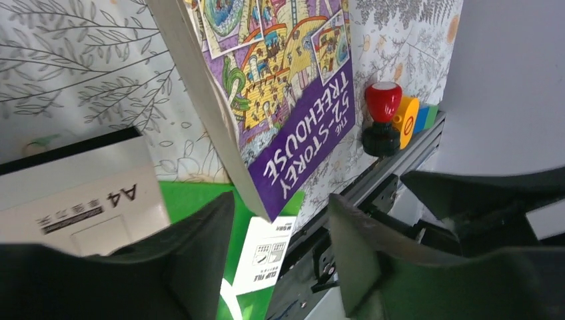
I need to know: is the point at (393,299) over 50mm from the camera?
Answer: yes
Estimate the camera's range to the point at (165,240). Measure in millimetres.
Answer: 84mm
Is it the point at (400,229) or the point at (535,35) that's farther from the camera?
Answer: the point at (535,35)
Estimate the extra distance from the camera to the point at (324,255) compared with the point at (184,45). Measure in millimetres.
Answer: 212mm
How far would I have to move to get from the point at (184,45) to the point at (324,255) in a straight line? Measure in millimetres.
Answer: 285mm
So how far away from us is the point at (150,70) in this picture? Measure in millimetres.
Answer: 143mm
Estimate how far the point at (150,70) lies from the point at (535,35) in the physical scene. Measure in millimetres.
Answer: 528mm
